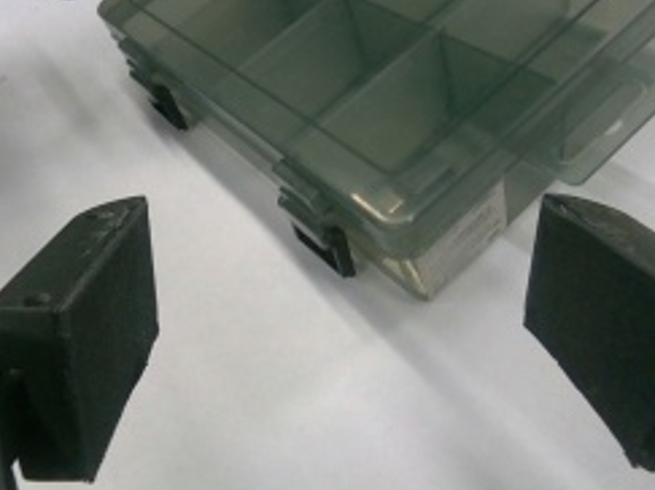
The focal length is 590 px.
Q1. Camera-wise, the surface at (273, 214) or the surface at (559, 141), which is closer?
A1. surface at (559, 141)

Q2. What is the depth value of the surface at (613, 98) (cm)? Digits only.
A2. 16.4

Q3. Identify whichever of the surface at (405, 187) and the surface at (33, 146) lies farther from the camera.
A3. surface at (33, 146)

Q4. What's the distance to the surface at (632, 71) from the camera position (cm)? Digits only.
A4. 16.6

Q5. Depth of the surface at (230, 472) from the viewer (cm)? Digits only.
A5. 17.4

